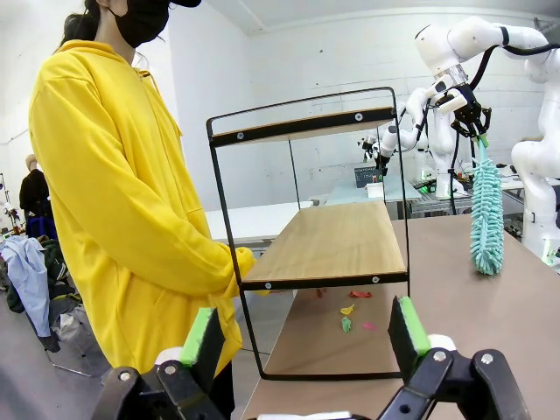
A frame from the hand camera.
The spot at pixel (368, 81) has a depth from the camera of 3.15 m.
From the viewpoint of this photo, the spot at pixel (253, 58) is 3.29 m away.
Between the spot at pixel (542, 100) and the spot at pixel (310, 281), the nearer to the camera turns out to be the spot at pixel (310, 281).
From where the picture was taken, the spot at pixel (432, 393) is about 0.08 m away.
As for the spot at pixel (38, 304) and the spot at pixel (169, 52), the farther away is the spot at pixel (169, 52).
